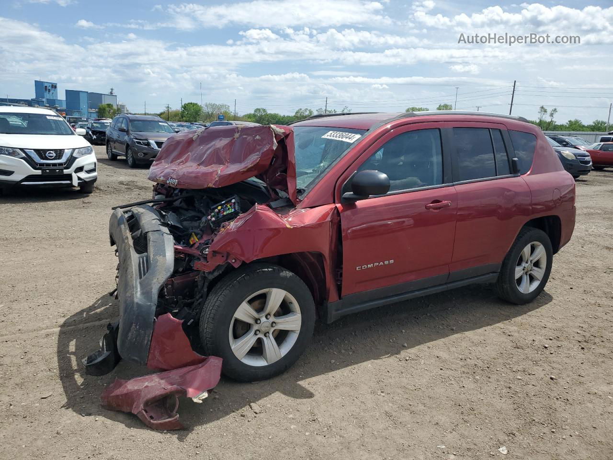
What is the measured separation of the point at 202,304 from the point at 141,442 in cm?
94

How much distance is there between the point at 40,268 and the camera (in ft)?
18.1

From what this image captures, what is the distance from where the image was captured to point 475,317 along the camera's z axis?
4715 millimetres

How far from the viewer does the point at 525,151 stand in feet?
16.0

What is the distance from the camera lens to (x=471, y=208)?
13.8 feet

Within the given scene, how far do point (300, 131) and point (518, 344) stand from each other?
109 inches

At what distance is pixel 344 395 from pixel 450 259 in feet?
5.37

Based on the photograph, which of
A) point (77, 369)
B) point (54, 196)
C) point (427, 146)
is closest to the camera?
point (77, 369)

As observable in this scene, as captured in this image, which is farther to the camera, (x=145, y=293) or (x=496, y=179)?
(x=496, y=179)

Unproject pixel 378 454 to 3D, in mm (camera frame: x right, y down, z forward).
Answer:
(412, 1295, 2732)

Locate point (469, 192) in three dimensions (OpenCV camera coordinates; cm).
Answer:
(145, -34, 423)

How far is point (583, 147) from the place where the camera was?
2378 centimetres

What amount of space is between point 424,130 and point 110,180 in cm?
1101

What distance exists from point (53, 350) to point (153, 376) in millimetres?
1228

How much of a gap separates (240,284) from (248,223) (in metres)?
0.41

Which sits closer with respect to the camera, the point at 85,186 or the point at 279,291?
the point at 279,291

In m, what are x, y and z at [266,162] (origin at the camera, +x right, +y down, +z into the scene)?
(-0.29, -0.50, 3.54)

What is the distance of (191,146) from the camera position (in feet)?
14.5

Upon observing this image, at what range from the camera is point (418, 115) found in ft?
13.7

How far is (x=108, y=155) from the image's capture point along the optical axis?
736 inches

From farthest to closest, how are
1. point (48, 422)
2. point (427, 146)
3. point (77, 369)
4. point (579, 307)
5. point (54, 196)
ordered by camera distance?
point (54, 196) → point (579, 307) → point (427, 146) → point (77, 369) → point (48, 422)

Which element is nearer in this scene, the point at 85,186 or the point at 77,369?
the point at 77,369

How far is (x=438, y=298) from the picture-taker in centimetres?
517
